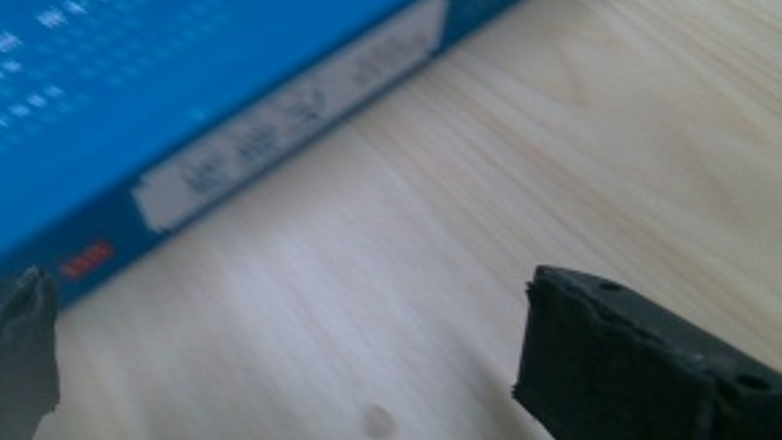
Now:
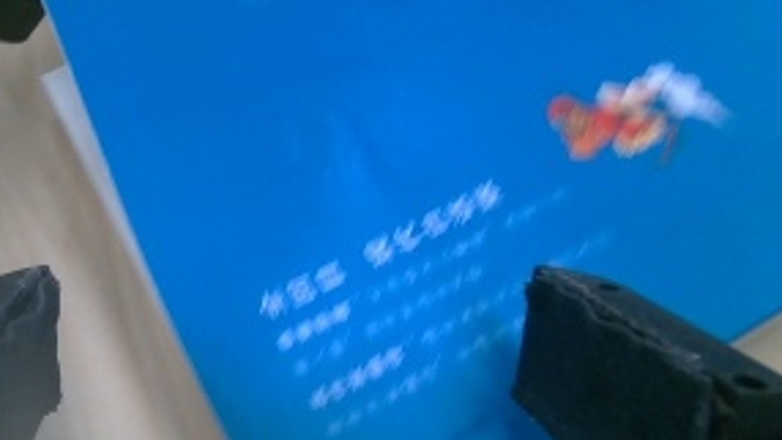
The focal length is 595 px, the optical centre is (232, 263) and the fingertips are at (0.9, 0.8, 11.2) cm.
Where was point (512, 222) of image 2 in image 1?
out of view
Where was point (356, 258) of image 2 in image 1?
[30, 26]
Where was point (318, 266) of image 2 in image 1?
out of view
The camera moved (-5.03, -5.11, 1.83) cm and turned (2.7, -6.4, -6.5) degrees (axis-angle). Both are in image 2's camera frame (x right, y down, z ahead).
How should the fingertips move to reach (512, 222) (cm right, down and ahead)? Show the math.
Same point in image 1: out of view, so can't triangulate
Depth ≈ 12.5 cm
Right of the camera = (x - centre x) * depth / focal length = (512 - 232) * 12.5 / 595 = 5.9 cm
Down from the camera = (y - centre y) * depth / focal length = (222 - 263) * 12.5 / 595 = -0.9 cm
Offset = (right, down, depth) - fingertips = (5.9, -0.9, 12.5) - (0.9, 0.8, 11.2) = (5.0, -1.7, 1.3) cm
Between the fingers? no
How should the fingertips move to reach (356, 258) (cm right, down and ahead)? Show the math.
Same point in image 1: (30, 26)
Lens distortion: small
Without the rotation = (30, 26) rotated by (-2.7, 6.4, 6.5) degrees = (129, 47)
Shift in x = 129 - 356 = -227 px
Pixels from centre = 129 - 232 = -103 px
Depth = (focal length * move right - pixels from centre * move ahead) / shift = (595 * (-5.03) - (-103) * 1.83) / (-227) = (-2992.85 - (-188.49)) / (-227) = -2804.36 / (-227) = 12.4 cm
Right of the camera = (x - centre x) * depth / focal length = (356 - 232) * 12.4 / 595 = 2.6 cm
Down from the camera = (y - centre y) * depth / focal length = (258 - 263) * 12.4 / 595 = -0.1 cm
Offset = (right, down, depth) - fingertips = (2.6, -0.1, 12.4) - (0.9, 0.8, 11.2) = (1.7, -0.9, 1.2) cm
Between the fingers? maybe
